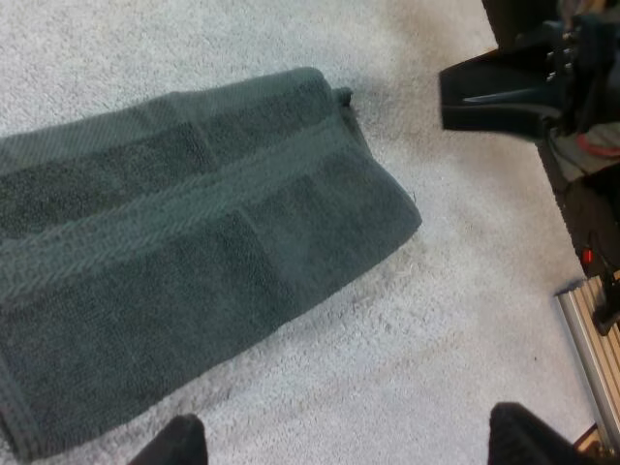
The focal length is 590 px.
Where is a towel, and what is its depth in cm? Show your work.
Position in the image: (175, 223)
Opposite edges: (94, 117), (232, 357)
Size in the image = sqrt((232 - 94)^2 + (357 - 117)^2) = 277 px
Physical size: about 13.6 cm
Depth = focal length * physical size / size in the image = 590 * 13.6 / 277 = 29.0 cm
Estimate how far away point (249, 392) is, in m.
0.30
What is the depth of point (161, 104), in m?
0.31
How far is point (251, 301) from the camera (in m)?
0.32
